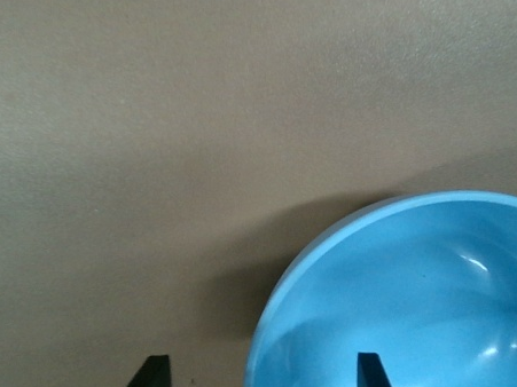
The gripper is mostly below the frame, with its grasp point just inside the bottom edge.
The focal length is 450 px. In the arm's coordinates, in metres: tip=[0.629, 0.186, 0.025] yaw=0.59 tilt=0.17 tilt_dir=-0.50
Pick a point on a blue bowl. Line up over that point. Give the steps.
Blue bowl: pixel (488, 306)
Where the gripper would land: (264, 373)
Offset right in the image ≈ 0.096 m
Offset up in the image ≈ 0.012 m
Image right, in the arm's axes = (cos(yaw), sin(yaw)) = (cos(0.59), sin(0.59)) = (0.831, 0.556)
Image up, in the arm's axes = (-sin(yaw), cos(yaw)) = (-0.556, 0.831)
Move = offset right × image right + offset up × image up = 0.096 × (0.831, 0.556) + 0.012 × (-0.556, 0.831) = (0.073, 0.063) m
New position = tip + move = (0.629, 0.186) + (0.073, 0.063) = (0.702, 0.249) m
Distance to move = √(0.073² + 0.063²) = 0.096 m
Lined up to begin with (within 0.02 m)? 0.096 ≥ 0.02, so no
